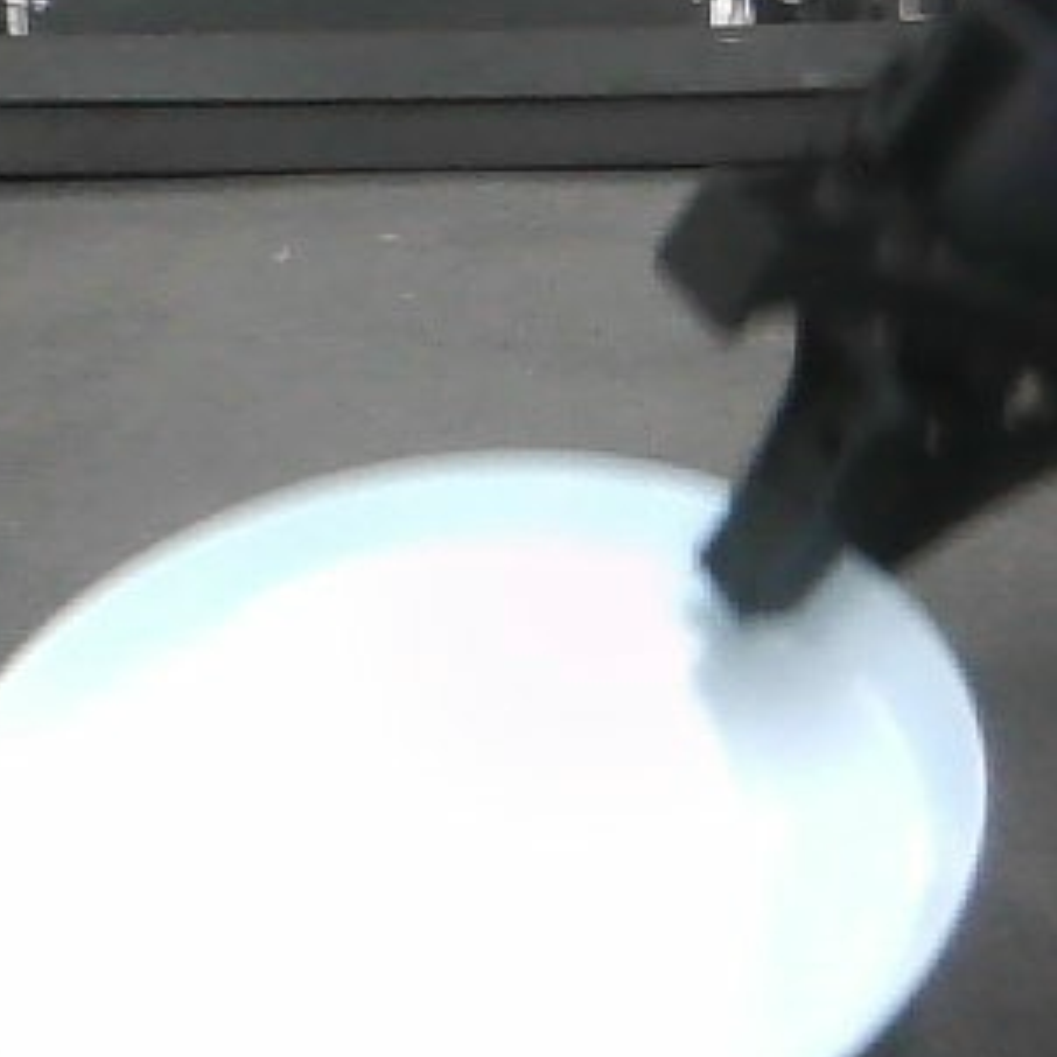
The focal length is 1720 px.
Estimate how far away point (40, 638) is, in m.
0.44
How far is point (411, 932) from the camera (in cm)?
29.8
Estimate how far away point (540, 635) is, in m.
0.38
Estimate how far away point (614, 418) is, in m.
0.61
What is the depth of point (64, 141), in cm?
102.3
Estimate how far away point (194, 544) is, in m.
0.50
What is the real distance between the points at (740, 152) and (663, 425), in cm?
46.8
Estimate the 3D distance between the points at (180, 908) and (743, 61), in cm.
79.6
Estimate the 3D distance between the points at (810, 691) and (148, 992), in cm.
14.0
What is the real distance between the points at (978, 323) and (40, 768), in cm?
19.0
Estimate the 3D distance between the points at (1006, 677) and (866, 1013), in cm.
15.7
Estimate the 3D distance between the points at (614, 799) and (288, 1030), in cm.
7.8
